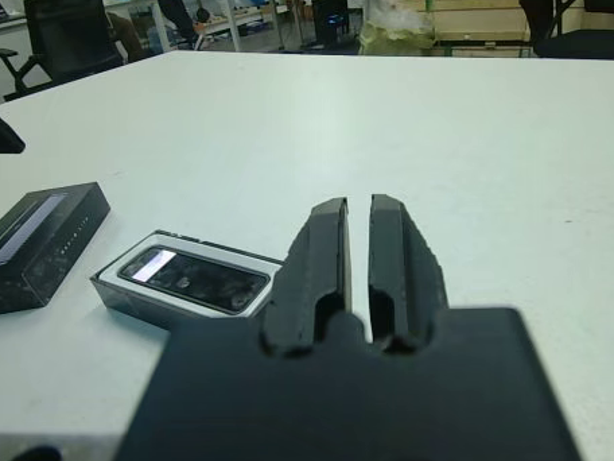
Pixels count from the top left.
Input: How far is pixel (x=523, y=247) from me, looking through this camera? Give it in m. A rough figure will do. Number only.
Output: 0.23
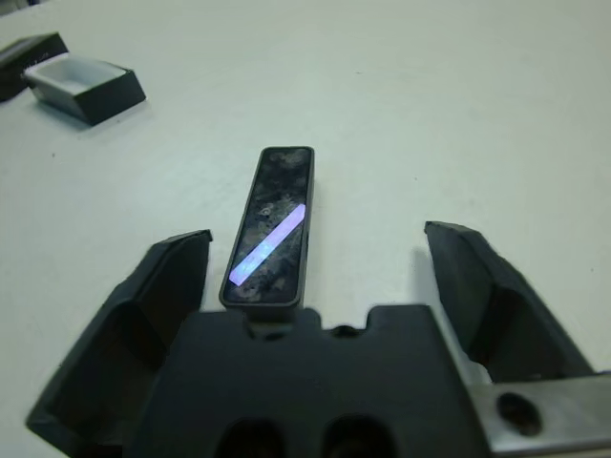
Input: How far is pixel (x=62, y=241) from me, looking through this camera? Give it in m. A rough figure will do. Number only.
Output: 0.15
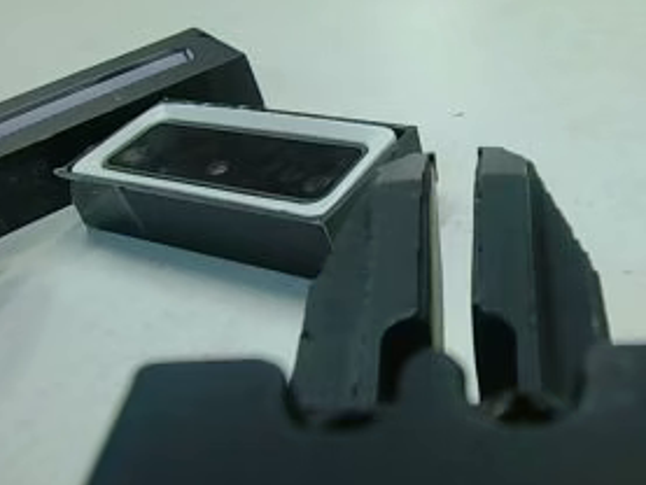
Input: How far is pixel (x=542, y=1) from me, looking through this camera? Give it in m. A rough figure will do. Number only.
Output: 0.30
